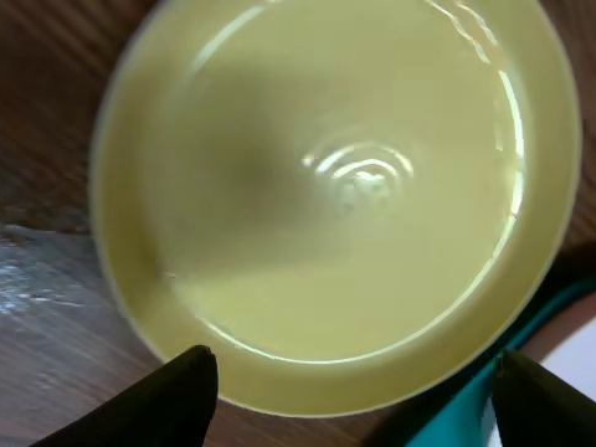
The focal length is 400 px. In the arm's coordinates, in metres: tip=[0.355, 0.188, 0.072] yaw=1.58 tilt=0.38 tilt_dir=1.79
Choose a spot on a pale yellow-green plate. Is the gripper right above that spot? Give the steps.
Pale yellow-green plate: at (335, 155)
Where the gripper would land: (282, 239)
Error right in the picture ~ 0.023 m
Error up in the picture ~ 0.033 m
Picture right, in the arm's axes = (cos(yaw), sin(yaw)) = (cos(1.58), sin(1.58)) = (-0.009, 1.000)
Picture up, in the arm's axes = (-sin(yaw), cos(yaw)) = (-1.000, -0.009)
Move = error right * picture right + error up * picture up = 0.023 * (-0.009, 1.000) + 0.033 * (-1.000, -0.009) = (-0.033, 0.023) m
Goal = tip + move = (0.355, 0.188) + (-0.033, 0.023) = (0.322, 0.211) m
Length of the move = sqrt((-0.033)**2 + 0.023**2) = 0.040 m
Lined up (within 0.02 m)? 0.040 >= 0.02, so no
